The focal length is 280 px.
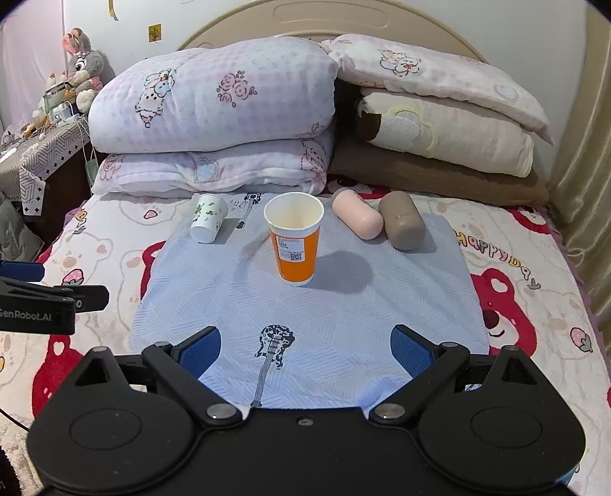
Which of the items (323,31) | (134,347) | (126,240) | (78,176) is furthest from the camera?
(78,176)

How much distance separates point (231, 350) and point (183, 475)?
1.214 feet

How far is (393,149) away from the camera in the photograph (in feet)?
2.092

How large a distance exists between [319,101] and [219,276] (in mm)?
386

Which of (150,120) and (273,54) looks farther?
(150,120)

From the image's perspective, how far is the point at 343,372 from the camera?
36.9 centimetres

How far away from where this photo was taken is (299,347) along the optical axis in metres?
0.395

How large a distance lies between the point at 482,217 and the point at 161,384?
76.9 cm

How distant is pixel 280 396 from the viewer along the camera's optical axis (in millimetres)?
346

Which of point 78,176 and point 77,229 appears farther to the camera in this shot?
point 78,176

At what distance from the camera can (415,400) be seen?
2.35 inches

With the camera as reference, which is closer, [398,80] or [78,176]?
[398,80]

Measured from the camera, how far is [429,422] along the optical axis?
0.167ft

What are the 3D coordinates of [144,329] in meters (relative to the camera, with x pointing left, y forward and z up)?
(0.261, 0.405, -0.105)

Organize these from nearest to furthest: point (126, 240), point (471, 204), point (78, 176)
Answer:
point (126, 240) → point (471, 204) → point (78, 176)

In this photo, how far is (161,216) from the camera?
0.642 meters

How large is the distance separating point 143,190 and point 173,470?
2.497 ft

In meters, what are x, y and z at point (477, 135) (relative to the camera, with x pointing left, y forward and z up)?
(-0.418, 0.541, 0.314)

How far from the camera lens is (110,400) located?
0.171 ft

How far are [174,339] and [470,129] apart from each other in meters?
0.754

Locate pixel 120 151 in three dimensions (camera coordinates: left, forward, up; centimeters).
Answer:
(47.1, 57.7, 29.3)

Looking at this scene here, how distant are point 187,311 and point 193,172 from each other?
366 mm

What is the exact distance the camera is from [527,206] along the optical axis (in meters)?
0.647
